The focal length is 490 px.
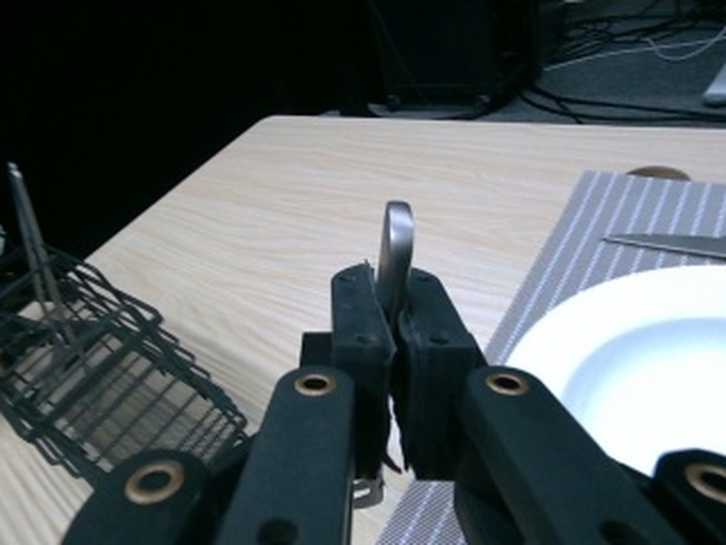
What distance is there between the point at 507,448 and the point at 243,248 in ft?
1.53

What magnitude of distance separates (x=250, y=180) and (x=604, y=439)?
0.48 meters

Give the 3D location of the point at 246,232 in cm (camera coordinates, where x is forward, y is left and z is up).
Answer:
(52.4, 12.6, 4.3)

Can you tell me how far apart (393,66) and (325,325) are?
1640 millimetres

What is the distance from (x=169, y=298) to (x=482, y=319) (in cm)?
30.3

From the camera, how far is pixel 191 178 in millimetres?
672

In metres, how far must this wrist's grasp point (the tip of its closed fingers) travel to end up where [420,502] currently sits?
0.20

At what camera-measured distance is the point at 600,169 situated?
17.11 inches

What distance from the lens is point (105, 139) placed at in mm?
1136

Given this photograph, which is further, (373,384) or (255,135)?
(255,135)

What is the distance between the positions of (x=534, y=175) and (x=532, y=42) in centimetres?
153.4

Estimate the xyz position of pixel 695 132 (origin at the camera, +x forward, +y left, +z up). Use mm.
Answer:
(435, -284, 119)

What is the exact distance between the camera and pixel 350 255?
445mm

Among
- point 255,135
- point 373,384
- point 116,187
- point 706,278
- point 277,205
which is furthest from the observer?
point 116,187

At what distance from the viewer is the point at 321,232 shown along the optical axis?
0.48 meters

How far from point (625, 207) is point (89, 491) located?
0.45m

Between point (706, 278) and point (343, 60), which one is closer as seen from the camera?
point (706, 278)

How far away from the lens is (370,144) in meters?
0.59

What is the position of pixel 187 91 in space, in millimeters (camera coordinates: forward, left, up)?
(1304, 476, 488)

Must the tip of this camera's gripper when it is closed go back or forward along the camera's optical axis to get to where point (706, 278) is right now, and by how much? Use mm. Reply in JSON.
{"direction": "forward", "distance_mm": 168}

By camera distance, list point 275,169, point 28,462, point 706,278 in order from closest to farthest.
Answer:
point 706,278 < point 28,462 < point 275,169

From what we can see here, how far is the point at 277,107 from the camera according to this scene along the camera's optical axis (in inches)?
63.16

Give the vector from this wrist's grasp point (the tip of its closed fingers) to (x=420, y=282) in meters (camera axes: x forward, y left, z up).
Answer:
(0.001, -0.010, 0.006)

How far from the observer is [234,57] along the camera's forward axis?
142.1 cm

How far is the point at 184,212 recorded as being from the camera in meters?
0.60

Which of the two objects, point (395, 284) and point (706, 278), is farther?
point (706, 278)

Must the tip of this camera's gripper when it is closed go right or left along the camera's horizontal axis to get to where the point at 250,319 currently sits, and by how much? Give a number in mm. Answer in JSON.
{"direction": "left", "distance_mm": 100}
